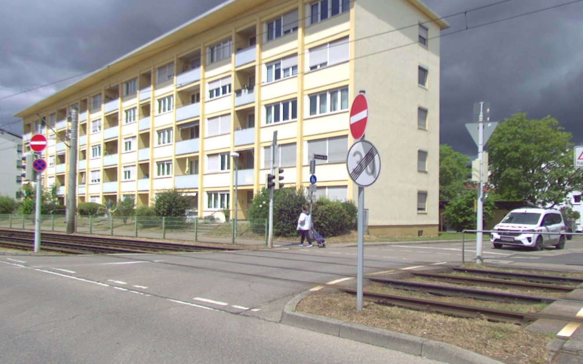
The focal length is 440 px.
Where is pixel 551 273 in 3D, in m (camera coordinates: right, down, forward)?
(6.17, 2.13, 10.35)

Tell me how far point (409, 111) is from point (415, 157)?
9.14 feet

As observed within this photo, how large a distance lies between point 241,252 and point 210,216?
55.6 ft

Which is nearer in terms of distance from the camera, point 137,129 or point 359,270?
point 359,270

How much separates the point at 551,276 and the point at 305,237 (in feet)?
30.7

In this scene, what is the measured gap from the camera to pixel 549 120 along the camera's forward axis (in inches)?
1990

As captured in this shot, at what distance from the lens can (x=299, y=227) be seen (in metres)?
17.3

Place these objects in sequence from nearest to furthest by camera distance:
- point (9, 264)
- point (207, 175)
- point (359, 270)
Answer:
point (359, 270), point (9, 264), point (207, 175)

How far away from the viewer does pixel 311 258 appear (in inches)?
516

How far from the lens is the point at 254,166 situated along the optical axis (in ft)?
98.3

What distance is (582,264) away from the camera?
37.8ft

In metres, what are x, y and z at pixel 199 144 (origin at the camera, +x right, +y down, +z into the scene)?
(-6.80, -2.70, 32.56)

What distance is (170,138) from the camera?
119 feet

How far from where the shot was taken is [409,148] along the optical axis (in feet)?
88.2

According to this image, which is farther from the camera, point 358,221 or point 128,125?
point 128,125

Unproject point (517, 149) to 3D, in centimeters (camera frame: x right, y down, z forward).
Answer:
(2602, -364, 5071)

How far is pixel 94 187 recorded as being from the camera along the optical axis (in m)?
46.2

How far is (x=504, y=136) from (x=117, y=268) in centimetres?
5009

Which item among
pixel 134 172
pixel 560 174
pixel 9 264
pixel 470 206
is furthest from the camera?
pixel 560 174

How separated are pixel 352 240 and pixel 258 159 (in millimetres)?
10277

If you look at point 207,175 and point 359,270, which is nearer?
point 359,270

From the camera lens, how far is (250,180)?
93.0 feet

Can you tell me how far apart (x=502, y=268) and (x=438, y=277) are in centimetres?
252
